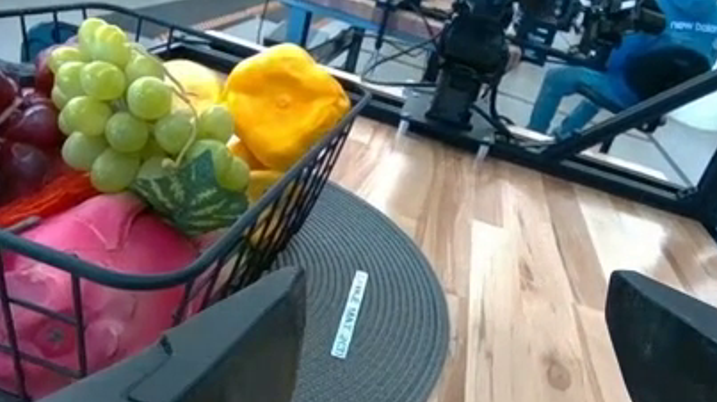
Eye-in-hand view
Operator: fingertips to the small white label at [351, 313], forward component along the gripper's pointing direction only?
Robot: 245 millimetres
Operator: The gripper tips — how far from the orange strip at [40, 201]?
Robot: 243 millimetres
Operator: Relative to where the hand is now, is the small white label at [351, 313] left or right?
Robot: left
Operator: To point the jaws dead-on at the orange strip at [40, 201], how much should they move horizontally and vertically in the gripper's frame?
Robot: 186 millimetres to the left, 37 millimetres down
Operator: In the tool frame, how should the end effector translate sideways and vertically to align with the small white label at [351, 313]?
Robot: 55 millimetres to the left, 153 millimetres down
